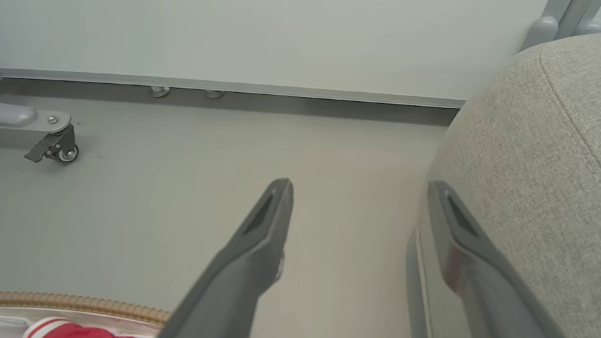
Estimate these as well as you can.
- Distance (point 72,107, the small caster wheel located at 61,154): 7 inches
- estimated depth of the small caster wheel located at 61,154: 24 inches
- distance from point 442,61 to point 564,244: 17 inches
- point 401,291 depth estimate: 17 inches
